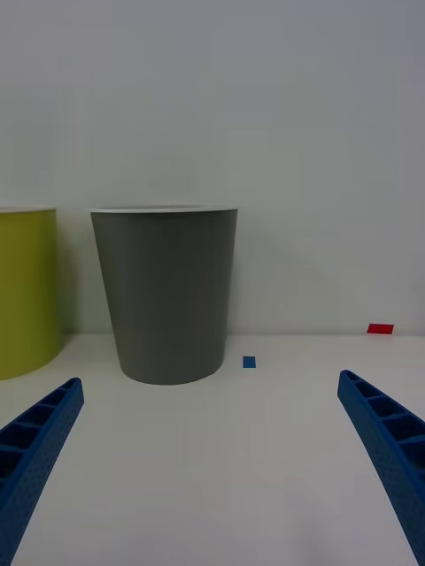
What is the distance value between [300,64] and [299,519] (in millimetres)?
557

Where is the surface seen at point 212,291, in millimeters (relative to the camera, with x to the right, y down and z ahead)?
(2, 10, 441)

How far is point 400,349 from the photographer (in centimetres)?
55.4

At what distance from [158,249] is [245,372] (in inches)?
8.59

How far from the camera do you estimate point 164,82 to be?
1.676ft

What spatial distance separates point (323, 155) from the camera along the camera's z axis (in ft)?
1.76

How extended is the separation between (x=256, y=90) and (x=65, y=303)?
473mm

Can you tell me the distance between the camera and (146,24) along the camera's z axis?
48.8 cm

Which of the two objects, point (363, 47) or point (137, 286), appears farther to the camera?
point (363, 47)

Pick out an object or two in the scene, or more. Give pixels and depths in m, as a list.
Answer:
- gray bin (167, 296): 0.415 m
- light green bin (27, 292): 0.462 m

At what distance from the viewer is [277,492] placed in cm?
29.2

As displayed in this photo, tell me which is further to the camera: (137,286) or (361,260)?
(361,260)

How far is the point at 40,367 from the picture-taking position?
0.50m

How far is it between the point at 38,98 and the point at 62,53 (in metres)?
0.07

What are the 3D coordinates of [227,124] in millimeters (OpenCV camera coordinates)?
(25, -243, 526)

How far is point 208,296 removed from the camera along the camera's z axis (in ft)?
1.44

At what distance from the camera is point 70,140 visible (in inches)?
21.25

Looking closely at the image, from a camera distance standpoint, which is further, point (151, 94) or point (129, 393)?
point (151, 94)
